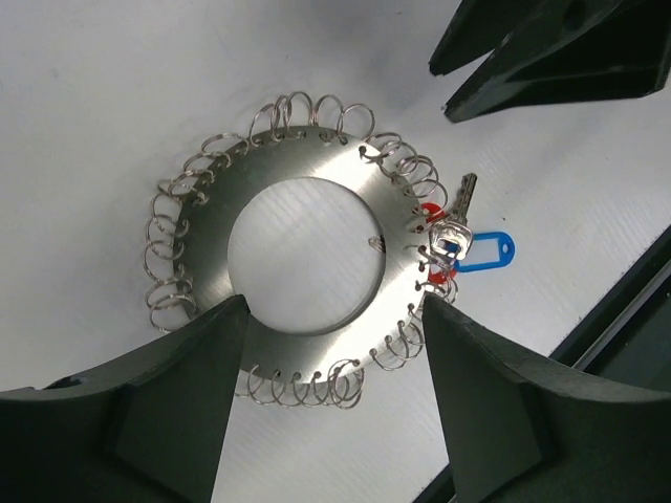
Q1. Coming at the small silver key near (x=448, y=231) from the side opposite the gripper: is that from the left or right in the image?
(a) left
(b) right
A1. b

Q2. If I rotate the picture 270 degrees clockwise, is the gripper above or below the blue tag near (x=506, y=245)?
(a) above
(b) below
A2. b

